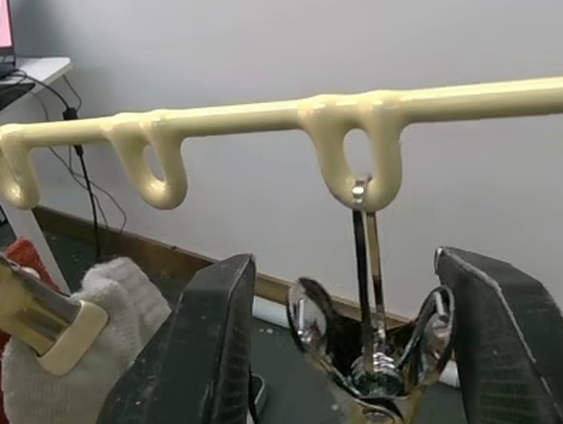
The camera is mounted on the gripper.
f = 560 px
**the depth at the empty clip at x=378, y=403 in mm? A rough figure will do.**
Its depth is about 94 millimetres.

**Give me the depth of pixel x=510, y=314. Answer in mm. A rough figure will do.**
That's 72 millimetres.

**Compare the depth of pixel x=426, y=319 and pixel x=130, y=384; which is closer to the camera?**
Pretty sure it's pixel x=130, y=384.

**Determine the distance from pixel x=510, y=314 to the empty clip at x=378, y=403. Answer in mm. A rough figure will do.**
About 32 millimetres apart.

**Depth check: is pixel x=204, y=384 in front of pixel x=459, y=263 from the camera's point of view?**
yes

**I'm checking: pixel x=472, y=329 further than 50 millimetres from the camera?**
yes

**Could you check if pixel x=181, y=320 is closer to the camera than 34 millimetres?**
no

